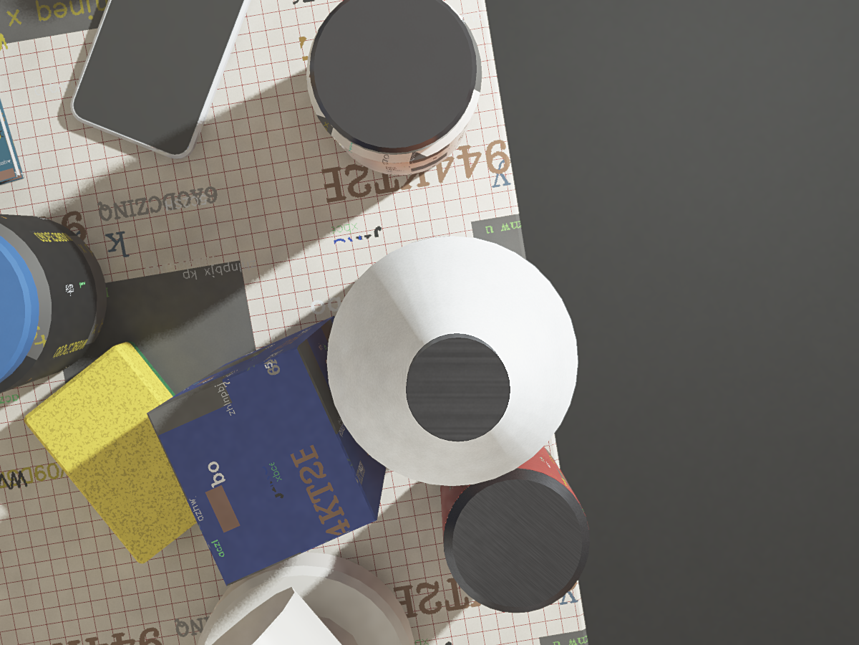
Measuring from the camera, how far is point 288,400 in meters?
0.47

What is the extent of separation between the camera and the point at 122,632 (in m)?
0.67

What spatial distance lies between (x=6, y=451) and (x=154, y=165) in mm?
175

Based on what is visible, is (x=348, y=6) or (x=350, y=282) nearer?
(x=348, y=6)

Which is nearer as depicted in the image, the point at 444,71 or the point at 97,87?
the point at 444,71

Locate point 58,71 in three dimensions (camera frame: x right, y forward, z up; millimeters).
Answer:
(-198, 648, 134)

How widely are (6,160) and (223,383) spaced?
246 millimetres

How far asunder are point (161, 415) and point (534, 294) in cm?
16.0

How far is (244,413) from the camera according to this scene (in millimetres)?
472

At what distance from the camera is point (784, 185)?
1.50m

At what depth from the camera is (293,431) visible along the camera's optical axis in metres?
0.47

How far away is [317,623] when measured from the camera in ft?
1.84

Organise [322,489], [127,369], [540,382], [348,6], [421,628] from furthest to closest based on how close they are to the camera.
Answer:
[421,628] → [127,369] → [348,6] → [322,489] → [540,382]

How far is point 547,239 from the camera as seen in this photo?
1501 millimetres

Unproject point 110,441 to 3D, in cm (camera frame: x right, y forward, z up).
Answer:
(-16.6, 63.1, -6.2)

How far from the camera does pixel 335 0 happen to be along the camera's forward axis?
64.6 centimetres

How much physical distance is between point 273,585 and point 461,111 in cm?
27.0
